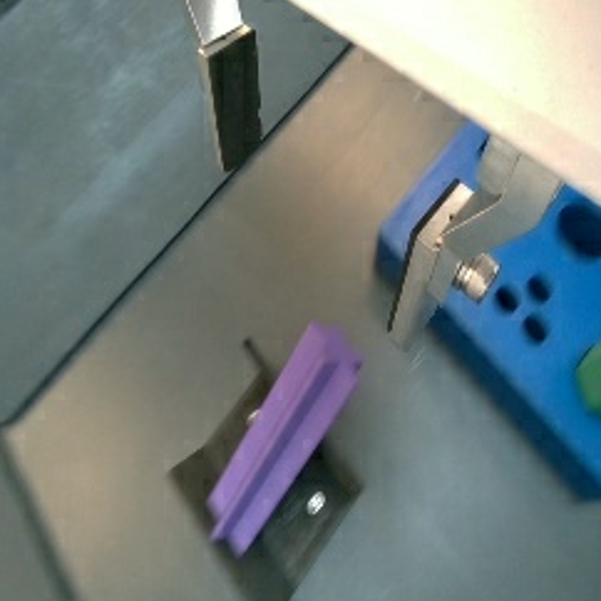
Prompt: Let me know the depth of the fixture at (x=264, y=492).
(A) 0.88m
(B) 0.28m
(C) 0.50m
Response: B

Prompt: Which one is deeper in the image, the board at (x=537, y=306) or pixel (x=351, y=88)?
(A) pixel (x=351, y=88)
(B) the board at (x=537, y=306)
Response: A

Prompt: From this vantage point, how far off is pixel (x=43, y=376)?
(A) 1.23m
(B) 0.38m
(C) 2.20m
(D) 0.69m
Response: B

Prompt: How far back from the lens is pixel (x=252, y=214)?
(A) 0.42m
(B) 0.88m
(C) 0.20m
(D) 0.09m
Response: A

Prompt: Give the depth of pixel (x=420, y=150) relative to the camera.
(A) 0.78m
(B) 0.42m
(C) 0.23m
Response: B

Prompt: Tell me how far into the scene pixel (x=50, y=532) sits, measured from the camera.
(A) 0.57m
(B) 0.35m
Response: B

